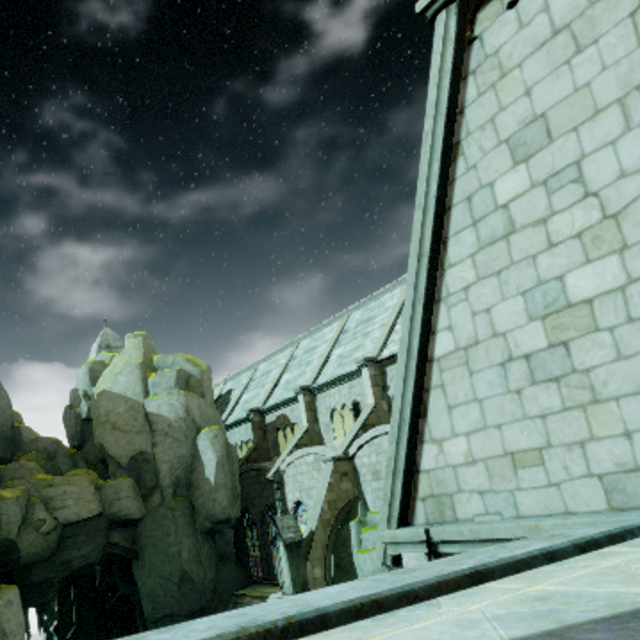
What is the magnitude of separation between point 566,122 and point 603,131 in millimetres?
410

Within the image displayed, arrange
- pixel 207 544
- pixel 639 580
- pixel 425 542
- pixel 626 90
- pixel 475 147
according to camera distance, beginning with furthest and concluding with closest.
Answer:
pixel 207 544
pixel 475 147
pixel 425 542
pixel 626 90
pixel 639 580

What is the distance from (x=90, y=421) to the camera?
138 feet

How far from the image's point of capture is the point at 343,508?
2700 centimetres

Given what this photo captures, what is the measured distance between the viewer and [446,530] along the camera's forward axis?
6578 mm

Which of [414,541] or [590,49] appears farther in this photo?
[414,541]

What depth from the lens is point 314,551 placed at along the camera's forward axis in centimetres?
2526

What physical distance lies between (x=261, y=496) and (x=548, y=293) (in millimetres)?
30769

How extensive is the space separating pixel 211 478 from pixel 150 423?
16.5ft

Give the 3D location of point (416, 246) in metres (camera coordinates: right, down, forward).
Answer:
(1.11, -0.83, 7.46)

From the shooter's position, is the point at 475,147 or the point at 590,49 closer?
the point at 590,49

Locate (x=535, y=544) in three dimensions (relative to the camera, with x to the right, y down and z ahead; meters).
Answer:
(1.33, 1.44, 3.69)

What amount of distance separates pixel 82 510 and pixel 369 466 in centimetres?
1533

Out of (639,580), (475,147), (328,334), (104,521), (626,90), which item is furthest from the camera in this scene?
(328,334)

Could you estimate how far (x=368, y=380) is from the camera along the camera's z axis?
31582 mm

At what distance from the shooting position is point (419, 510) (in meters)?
7.36

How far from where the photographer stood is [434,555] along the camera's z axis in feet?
22.2

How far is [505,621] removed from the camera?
218 centimetres

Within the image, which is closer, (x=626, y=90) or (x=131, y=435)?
(x=626, y=90)

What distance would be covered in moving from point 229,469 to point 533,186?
29409mm

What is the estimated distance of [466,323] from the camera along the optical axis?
708 centimetres

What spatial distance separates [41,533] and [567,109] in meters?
29.1

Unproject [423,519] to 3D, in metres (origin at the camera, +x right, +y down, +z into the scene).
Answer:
(1.28, 2.59, 7.30)
